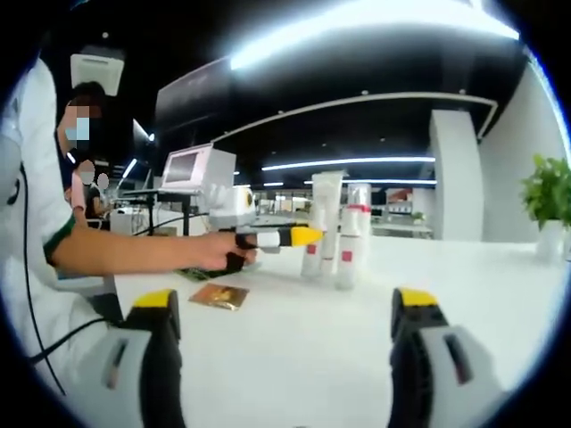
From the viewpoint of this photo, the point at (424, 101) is 190.0 cm away.
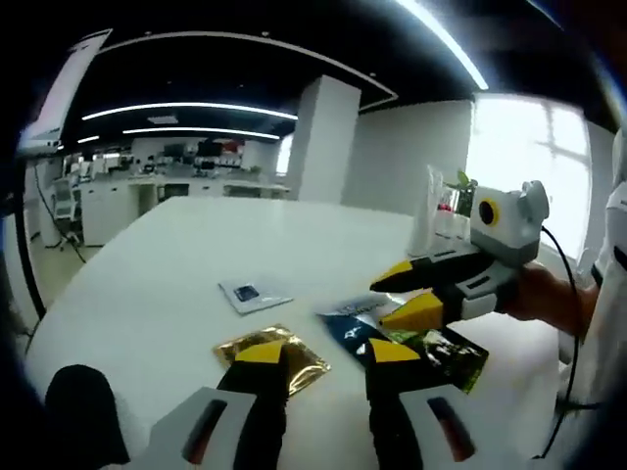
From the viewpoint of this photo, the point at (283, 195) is 264.8 cm away.
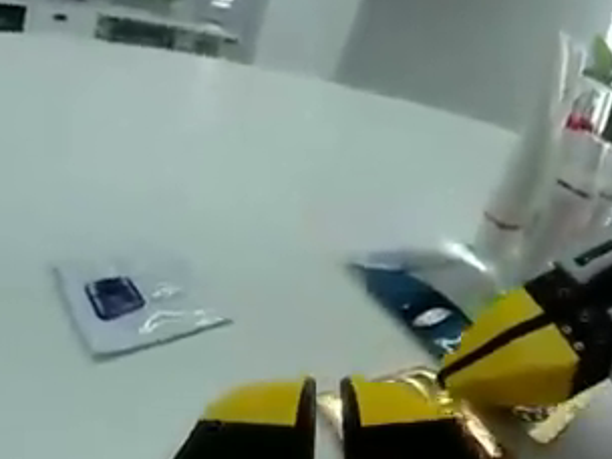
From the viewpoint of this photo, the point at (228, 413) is 8.9 cm away.
